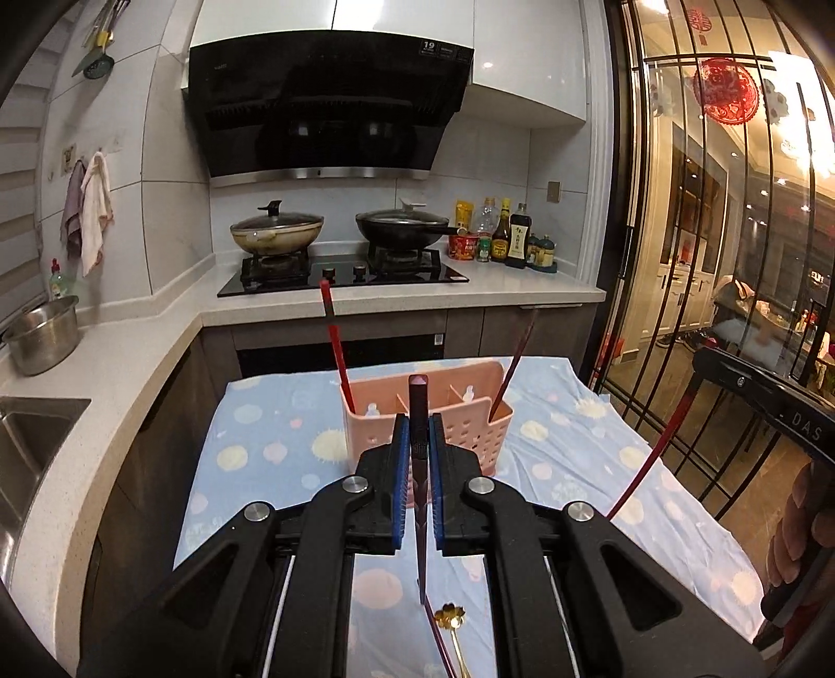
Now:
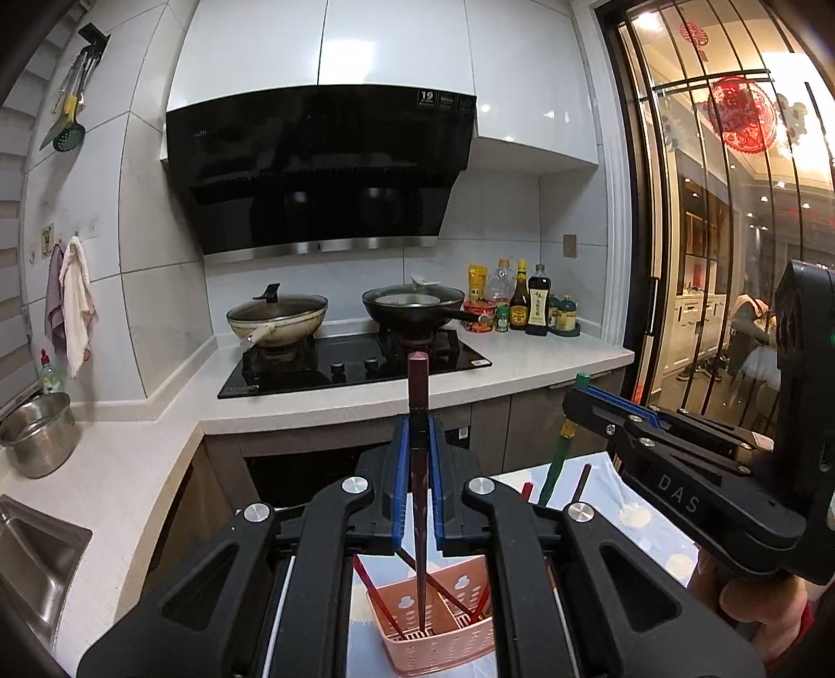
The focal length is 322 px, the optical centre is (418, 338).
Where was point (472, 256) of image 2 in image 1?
[461, 193]
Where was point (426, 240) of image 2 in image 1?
[418, 173]
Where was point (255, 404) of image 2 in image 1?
[251, 299]
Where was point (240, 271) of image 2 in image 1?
[243, 193]
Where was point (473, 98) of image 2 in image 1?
[471, 50]
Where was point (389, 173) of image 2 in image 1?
[389, 109]
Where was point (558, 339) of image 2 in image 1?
[535, 273]
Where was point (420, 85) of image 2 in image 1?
[423, 36]
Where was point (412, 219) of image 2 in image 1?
[406, 153]
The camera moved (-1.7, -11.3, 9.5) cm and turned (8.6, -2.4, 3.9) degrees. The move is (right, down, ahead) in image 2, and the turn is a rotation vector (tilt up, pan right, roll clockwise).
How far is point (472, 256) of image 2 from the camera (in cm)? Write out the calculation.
In image 1: (461, 193)
Lens distortion: too large to triangulate
Estimated depth ≈ 130.4 cm
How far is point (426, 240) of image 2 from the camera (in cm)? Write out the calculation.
In image 1: (418, 173)
Lens distortion: too large to triangulate
Estimated depth ≈ 117.9 cm
